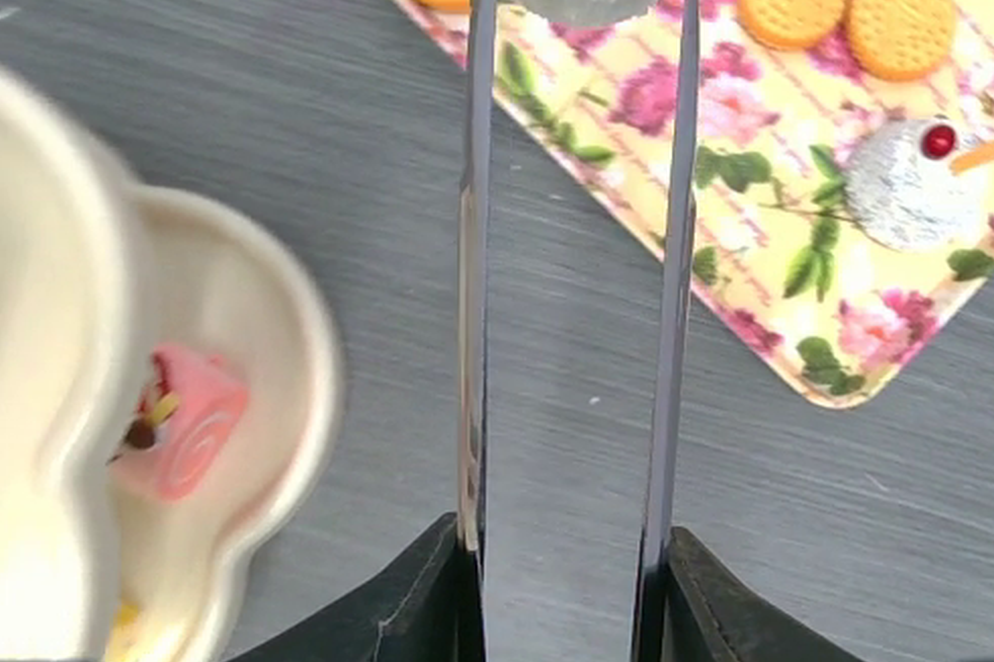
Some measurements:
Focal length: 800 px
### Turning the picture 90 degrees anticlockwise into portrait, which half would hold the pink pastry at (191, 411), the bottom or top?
Bottom.

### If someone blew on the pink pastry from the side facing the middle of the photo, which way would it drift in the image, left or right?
Left.

